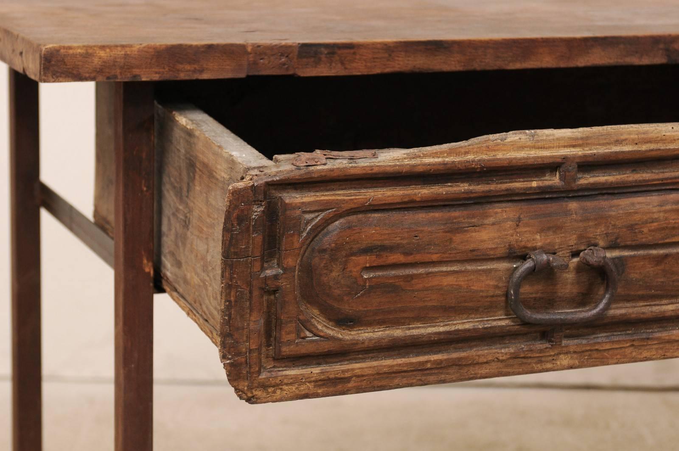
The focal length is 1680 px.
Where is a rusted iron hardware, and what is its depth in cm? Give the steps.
Pixel: (562, 264)
Edge pixels: (507, 295), (617, 278)
Span in the image = √((617 − 507)² + (295 − 278)²) = 111 px
Real span ≈ 9.5 cm
Distance from the camera = focal length × real span ÷ span in the image = 1680 × 9.5 ÷ 111 = 143.8 cm
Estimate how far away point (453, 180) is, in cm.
138.8
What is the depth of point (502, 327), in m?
1.443
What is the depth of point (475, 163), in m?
1.381
